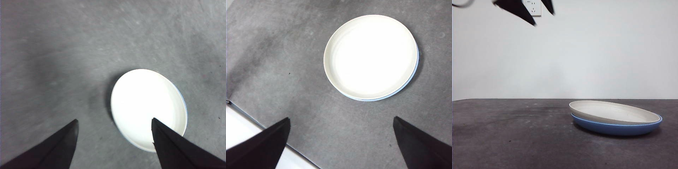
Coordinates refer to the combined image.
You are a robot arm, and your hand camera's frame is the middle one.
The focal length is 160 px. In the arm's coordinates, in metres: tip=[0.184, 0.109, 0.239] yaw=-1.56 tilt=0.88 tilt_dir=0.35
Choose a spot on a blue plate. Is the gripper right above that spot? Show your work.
Blue plate: at (415, 68)
Where the gripper would land: (382, 144)
Offset right in the picture ≈ 0.081 m
Offset up in the picture ≈ 0.138 m
Picture right, in the arm's axes = (cos(yaw), sin(yaw)) = (cos(-1.56), sin(-1.56)) = (0.011, -1.000)
Picture up, in the arm's axes = (-sin(yaw), cos(yaw)) = (1.000, 0.011)
Move = offset right × picture right + offset up × picture up = 0.081 × (0.011, -1.000) + 0.138 × (1.000, 0.011) = (0.139, -0.079) m
New position = tip + move = (0.184, 0.109) + (0.139, -0.079) = (0.323, 0.030) m
Length of the move = √(0.139² + (-0.079)²) = 0.160 m
Lined up (within 0.02 m)? 0.160 ≥ 0.02, so no
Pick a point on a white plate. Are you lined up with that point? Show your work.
White plate: at (370, 56)
Where the gripper would land: (382, 144)
Offset right in the picture ≈ -0.006 m
Offset up in the picture ≈ 0.194 m
Picture right, in the arm's axes = (cos(yaw), sin(yaw)) = (cos(-1.56), sin(-1.56)) = (0.011, -1.000)
Picture up, in the arm's axes = (-sin(yaw), cos(yaw)) = (1.000, 0.011)
Move = offset right × picture right + offset up × picture up = -0.006 × (0.011, -1.000) + 0.194 × (1.000, 0.011) = (0.194, 0.008) m
New position = tip + move = (0.184, 0.109) + (0.194, 0.008) = (0.378, 0.117) m
Length of the move = √(0.194² + 0.008²) = 0.194 m
Lined up (within 0.02 m)? 0.194 ≥ 0.02, so no
